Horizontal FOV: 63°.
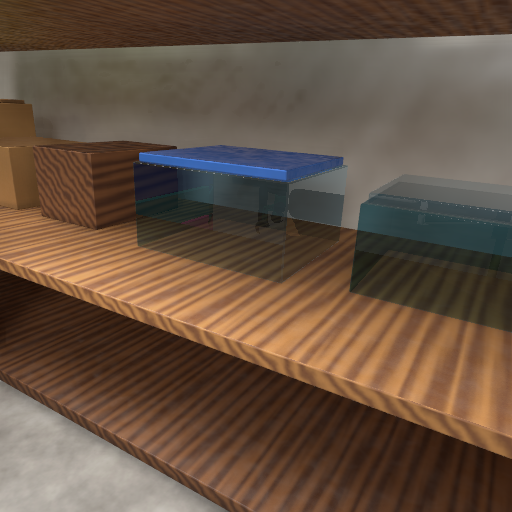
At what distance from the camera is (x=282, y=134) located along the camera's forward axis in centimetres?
203.6

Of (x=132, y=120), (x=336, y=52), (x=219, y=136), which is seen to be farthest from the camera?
(x=132, y=120)

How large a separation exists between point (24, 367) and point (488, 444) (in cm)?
154.0

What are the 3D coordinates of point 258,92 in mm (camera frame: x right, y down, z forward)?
(12, -803, 2038)

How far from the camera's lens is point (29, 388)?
1.468 m

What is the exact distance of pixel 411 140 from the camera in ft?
5.758

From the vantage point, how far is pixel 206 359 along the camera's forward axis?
1671 mm

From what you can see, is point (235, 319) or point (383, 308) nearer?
point (235, 319)

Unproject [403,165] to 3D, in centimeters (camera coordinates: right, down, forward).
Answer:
(63.9, -39.2, 179.8)

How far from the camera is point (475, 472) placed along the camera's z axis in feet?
3.930

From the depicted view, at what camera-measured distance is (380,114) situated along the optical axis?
1.788 m

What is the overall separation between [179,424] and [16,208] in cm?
126.5

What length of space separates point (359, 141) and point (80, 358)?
58.88 inches

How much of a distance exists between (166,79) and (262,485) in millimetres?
2037

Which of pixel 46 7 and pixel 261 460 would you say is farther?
pixel 46 7

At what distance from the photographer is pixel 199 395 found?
4.796 feet

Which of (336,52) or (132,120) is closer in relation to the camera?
(336,52)

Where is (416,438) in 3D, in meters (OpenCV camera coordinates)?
(0.508, 0.578, 1.313)

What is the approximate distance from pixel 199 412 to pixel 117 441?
0.265 m

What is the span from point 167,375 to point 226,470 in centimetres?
49.2

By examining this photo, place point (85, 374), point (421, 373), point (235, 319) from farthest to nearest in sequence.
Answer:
1. point (85, 374)
2. point (235, 319)
3. point (421, 373)

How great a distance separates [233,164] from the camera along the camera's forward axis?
121.6cm

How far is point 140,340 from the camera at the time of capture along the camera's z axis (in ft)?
5.846
